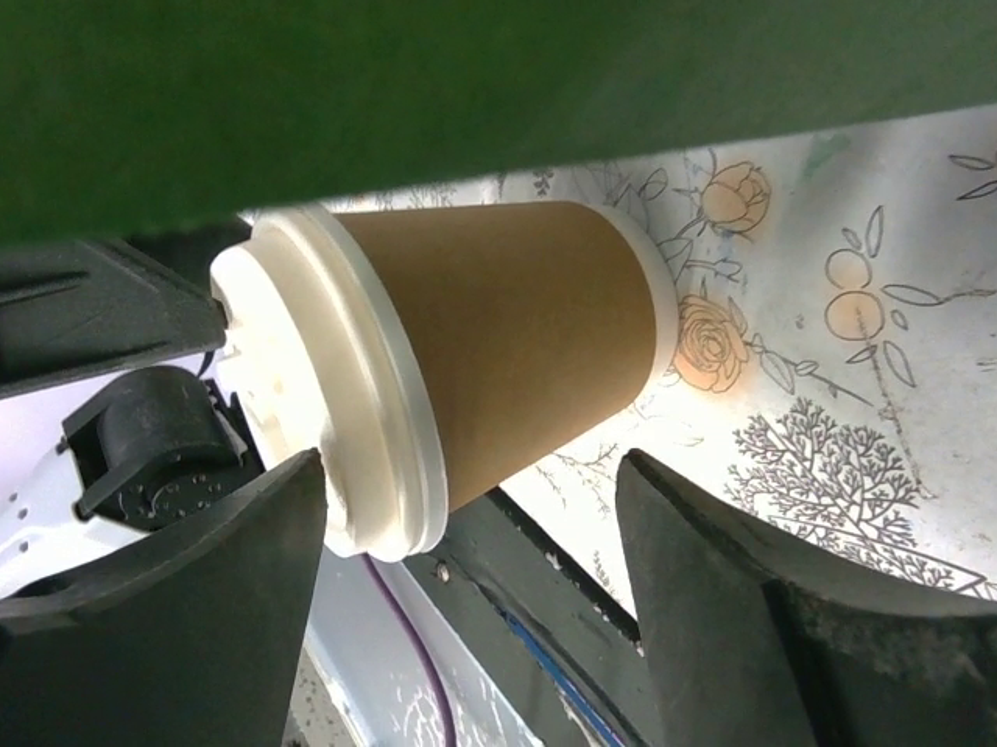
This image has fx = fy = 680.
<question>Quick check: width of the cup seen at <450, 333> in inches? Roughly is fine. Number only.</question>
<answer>3</answer>
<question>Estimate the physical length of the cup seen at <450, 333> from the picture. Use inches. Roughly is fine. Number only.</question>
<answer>4</answer>
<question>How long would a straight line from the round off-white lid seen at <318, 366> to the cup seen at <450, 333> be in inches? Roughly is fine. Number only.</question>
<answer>1</answer>
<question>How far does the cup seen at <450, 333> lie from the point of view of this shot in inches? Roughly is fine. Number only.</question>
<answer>5</answer>
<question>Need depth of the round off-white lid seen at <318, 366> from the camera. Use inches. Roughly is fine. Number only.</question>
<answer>5</answer>
